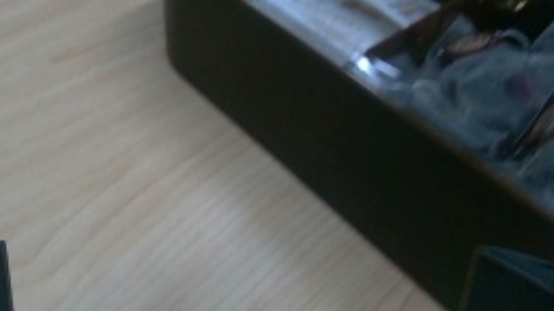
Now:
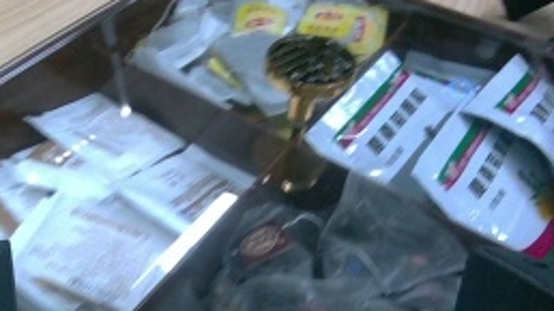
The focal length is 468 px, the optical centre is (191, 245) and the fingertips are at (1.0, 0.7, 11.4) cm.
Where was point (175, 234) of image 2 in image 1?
[393, 23]
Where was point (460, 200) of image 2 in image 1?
out of view
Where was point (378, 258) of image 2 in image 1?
out of view
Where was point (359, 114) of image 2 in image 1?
out of view
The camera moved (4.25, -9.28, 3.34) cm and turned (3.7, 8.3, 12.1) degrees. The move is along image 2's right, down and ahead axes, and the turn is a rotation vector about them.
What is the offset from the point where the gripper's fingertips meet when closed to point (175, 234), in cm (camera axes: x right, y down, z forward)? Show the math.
Same point in image 1: (393, 23)
Lens distortion: small
Without the rotation = (393, 23) rotated by (-3.7, -8.3, -12.1) degrees = (269, 40)
Disparity in y = 40 - 234 = -194 px
Pixels from centre = 40 - 245 = -205 px
Depth = (focal length * move down - pixels from centre * move ahead) / disparity = (468 * (-9.28) - (-205) * 3.34) / (-194) = (-4343.04 - (-684.7)) / (-194) = -3658.34 / (-194) = 18.9 cm
Right of the camera = (x - centre x) * depth / focal length = (175 - 191) * 18.9 / 468 = -0.6 cm
Down from the camera = (y - centre y) * depth / focal length = (234 - 245) * 18.9 / 468 = -0.4 cm
From the fingertips = (right, down, depth) - fingertips = (-0.6, -0.4, 18.9) - (1.0, 0.7, 11.4) = (-1.6, -1.1, 7.5) cm
Would the fingertips close on that exact spot? no
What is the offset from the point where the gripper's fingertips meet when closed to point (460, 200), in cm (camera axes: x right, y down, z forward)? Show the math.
Same point in image 1: out of view, so can't triangulate
Depth ~ 17.7 cm
Right of the camera = (x - centre x) * depth / focal length = (460 - 191) * 17.7 / 468 = 10.2 cm
Down from the camera = (y - centre y) * depth / focal length = (200 - 245) * 17.7 / 468 = -1.7 cm
From the fingertips = (right, down, depth) - fingertips = (10.2, -1.7, 17.7) - (1.0, 0.7, 11.4) = (9.2, -2.4, 6.3) cm
Would the fingertips close on that exact spot? no
